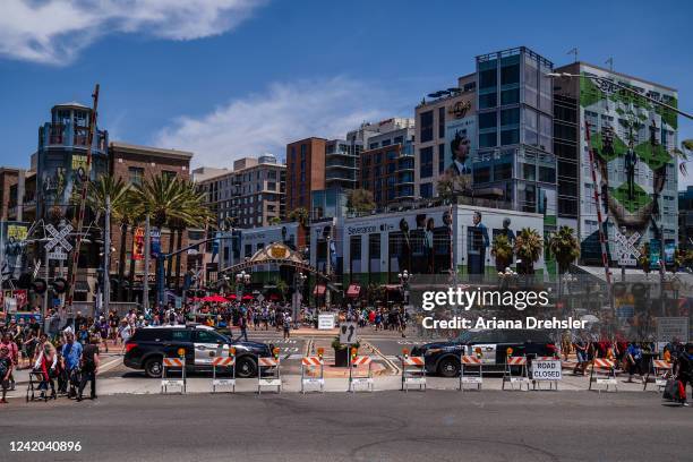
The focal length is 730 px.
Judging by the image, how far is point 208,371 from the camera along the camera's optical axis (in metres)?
25.2

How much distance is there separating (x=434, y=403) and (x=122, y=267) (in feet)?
183

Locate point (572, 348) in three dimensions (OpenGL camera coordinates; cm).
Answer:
(1032, -536, -3316)

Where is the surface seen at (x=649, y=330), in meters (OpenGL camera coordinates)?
(11.95, -3.91, -28.62)

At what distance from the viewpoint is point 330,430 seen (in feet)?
46.8

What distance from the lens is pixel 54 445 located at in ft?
40.4

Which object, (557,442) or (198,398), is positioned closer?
(557,442)

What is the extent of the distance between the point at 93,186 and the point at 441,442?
62.5 metres

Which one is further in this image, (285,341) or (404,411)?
(285,341)

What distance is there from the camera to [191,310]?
5441cm

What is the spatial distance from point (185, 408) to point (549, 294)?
22.3 m

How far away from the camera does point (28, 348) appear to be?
28.7 metres

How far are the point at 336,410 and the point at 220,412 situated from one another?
2.76 meters

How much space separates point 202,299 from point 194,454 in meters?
48.1

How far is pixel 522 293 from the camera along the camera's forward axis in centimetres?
3209

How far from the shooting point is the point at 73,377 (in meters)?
19.3

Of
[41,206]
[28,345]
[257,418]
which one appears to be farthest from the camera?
[41,206]

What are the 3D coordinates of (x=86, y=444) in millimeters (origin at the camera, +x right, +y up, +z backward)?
(-4463, -3666, -12461)

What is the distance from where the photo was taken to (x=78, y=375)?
790 inches

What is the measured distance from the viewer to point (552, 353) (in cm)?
2506

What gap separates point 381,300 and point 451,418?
203 feet

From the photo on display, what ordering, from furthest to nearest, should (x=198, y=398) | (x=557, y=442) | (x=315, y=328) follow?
1. (x=315, y=328)
2. (x=198, y=398)
3. (x=557, y=442)
